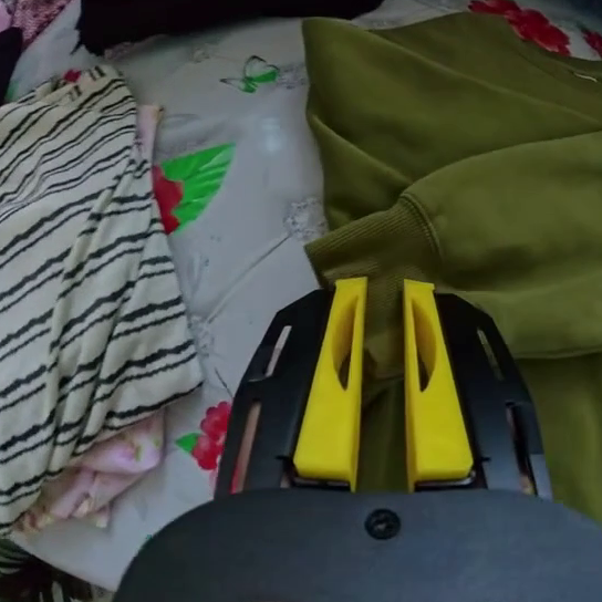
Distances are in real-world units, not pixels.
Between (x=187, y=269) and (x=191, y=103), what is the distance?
16.0 centimetres

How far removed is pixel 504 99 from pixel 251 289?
10.42 inches

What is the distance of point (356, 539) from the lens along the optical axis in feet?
0.150

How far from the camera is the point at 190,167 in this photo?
244mm

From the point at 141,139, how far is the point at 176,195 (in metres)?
0.062

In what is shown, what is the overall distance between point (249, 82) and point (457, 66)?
0.644ft

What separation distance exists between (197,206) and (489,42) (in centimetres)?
33.6

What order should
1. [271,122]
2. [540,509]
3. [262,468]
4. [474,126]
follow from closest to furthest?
[540,509] → [262,468] → [474,126] → [271,122]

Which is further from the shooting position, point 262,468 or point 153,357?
point 153,357

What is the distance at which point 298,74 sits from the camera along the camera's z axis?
0.247m

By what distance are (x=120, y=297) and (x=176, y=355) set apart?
52 millimetres

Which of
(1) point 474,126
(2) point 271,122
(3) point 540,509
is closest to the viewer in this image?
(3) point 540,509

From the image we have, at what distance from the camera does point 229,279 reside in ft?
0.745

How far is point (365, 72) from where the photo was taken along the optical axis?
0.654 feet

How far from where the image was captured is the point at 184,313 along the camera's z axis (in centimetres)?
21.7

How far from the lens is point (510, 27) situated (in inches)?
8.79

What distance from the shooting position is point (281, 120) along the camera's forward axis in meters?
0.241

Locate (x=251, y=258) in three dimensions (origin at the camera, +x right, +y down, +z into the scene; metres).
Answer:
(-0.036, -0.030, 0.227)

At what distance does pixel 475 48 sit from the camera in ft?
0.711

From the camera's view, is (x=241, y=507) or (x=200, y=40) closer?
(x=241, y=507)

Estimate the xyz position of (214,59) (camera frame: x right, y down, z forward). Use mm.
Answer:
(-106, -240, 264)

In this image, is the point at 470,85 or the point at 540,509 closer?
the point at 540,509

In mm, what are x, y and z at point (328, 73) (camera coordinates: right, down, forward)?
(11, -172, 201)
